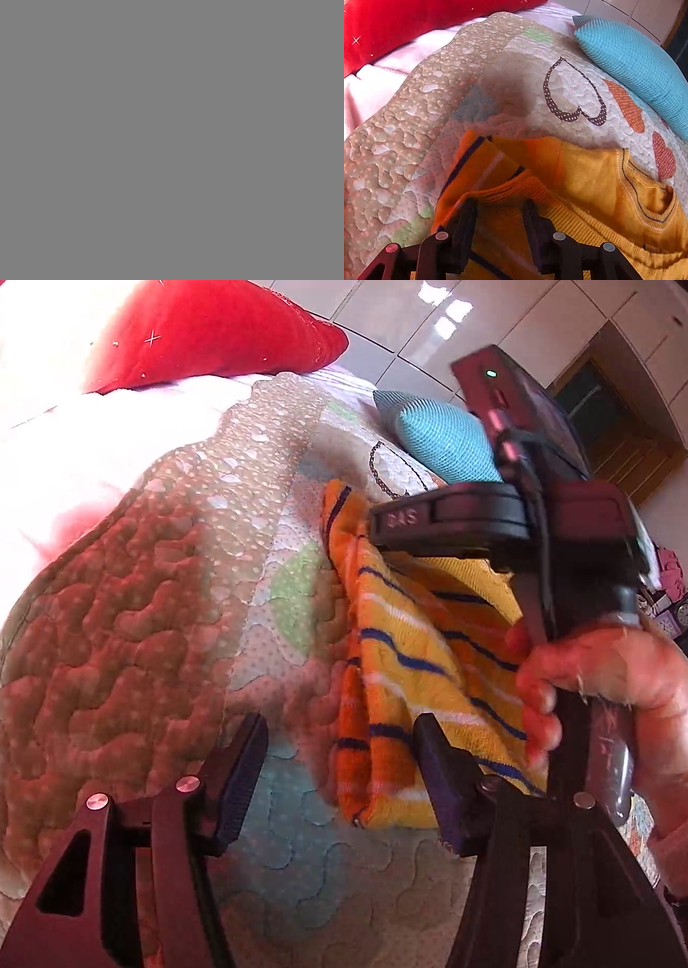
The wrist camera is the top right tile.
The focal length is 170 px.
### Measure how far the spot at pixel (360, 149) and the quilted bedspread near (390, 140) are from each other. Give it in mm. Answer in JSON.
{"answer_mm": 34}

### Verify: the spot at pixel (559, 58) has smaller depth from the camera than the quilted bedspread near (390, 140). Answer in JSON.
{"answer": false}

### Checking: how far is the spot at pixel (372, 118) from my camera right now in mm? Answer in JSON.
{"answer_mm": 132}

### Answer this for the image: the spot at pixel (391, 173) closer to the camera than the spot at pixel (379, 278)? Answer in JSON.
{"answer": false}

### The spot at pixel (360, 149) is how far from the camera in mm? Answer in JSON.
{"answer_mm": 112}

